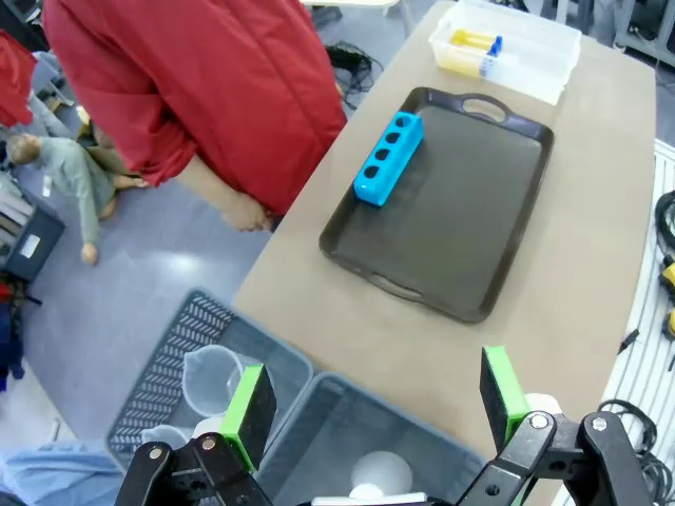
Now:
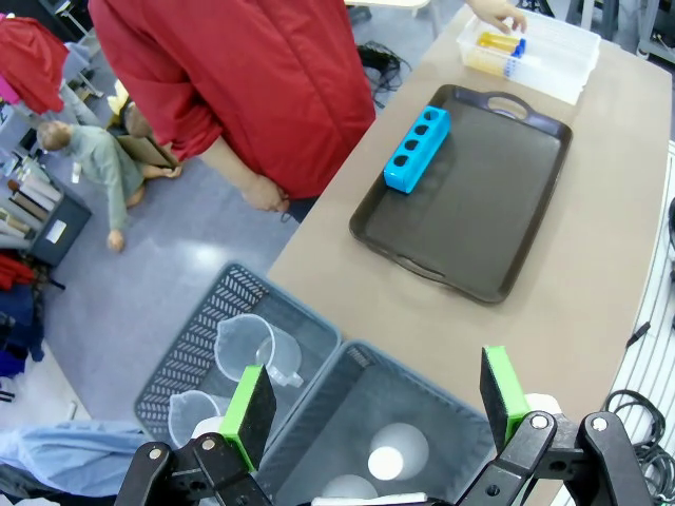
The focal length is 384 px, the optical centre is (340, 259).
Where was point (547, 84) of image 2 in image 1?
[526, 84]
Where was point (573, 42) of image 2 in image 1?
[552, 39]
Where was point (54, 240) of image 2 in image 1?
[28, 255]
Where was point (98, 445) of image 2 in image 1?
[82, 466]
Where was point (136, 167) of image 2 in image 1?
[107, 177]
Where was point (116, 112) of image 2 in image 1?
[86, 122]
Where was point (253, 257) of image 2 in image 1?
[228, 267]
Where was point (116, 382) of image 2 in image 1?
[96, 398]
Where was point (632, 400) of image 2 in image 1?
[622, 409]
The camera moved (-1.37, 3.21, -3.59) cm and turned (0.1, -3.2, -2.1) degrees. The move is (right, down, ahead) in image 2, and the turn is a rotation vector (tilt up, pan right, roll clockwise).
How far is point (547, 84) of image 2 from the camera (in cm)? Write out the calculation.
Match in image 1: (526, 84)
Lens distortion: too large to triangulate
Depth by eye ≈ 65.0 cm
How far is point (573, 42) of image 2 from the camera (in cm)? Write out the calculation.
Match in image 1: (552, 39)
Lens distortion: too large to triangulate
Depth by eye ≈ 67.3 cm
